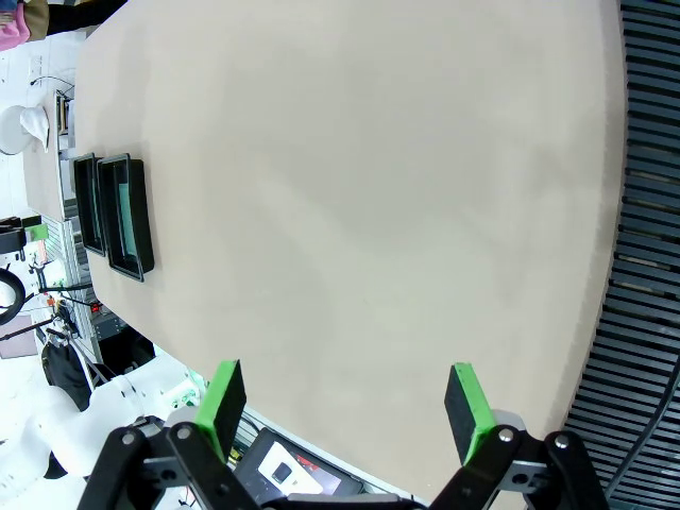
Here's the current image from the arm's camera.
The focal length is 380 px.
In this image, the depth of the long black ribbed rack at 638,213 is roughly 160 mm.
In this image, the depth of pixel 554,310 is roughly 224 mm.
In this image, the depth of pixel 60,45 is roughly 2191 mm.
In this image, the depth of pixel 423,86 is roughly 238 mm.
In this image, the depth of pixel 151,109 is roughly 447 mm.
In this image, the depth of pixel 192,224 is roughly 442 mm.
